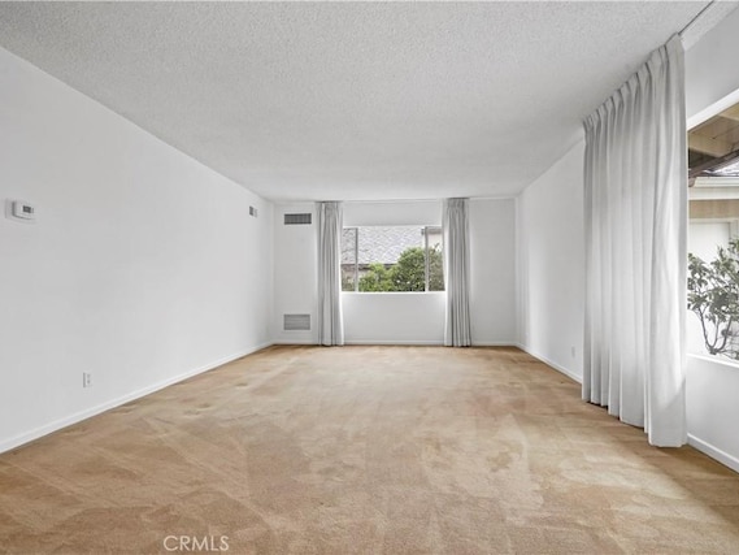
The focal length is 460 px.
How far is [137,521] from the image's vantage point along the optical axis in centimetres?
202

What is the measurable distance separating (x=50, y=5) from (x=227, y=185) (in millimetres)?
4007

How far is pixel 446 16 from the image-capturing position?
2.56m

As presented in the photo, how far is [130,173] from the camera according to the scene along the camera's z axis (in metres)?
4.32

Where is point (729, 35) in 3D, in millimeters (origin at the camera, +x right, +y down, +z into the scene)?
(2023, -1358, 2581)

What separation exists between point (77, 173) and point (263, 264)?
435cm

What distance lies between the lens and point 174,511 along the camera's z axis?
6.92 feet

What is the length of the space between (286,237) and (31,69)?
17.4ft

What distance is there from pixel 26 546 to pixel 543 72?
3858mm

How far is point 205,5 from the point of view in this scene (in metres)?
2.48

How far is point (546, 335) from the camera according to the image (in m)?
6.21

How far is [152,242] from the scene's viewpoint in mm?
4639

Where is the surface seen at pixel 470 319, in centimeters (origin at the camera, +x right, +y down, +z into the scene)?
(175, 72, 797)

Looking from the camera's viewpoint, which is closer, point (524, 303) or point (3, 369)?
point (3, 369)

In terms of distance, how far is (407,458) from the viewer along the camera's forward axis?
2744mm

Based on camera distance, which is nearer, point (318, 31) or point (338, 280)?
point (318, 31)

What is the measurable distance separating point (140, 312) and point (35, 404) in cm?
135

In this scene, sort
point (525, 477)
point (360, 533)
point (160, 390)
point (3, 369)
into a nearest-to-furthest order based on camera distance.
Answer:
point (360, 533) < point (525, 477) < point (3, 369) < point (160, 390)

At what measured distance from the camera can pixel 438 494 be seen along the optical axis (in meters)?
2.25

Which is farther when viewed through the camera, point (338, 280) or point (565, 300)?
point (338, 280)

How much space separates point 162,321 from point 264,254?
3306 mm

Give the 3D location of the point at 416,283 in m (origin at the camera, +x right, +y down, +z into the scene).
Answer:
(0.84, 0.12, 8.27)

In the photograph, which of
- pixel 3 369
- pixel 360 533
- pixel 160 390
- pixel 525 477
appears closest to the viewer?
pixel 360 533
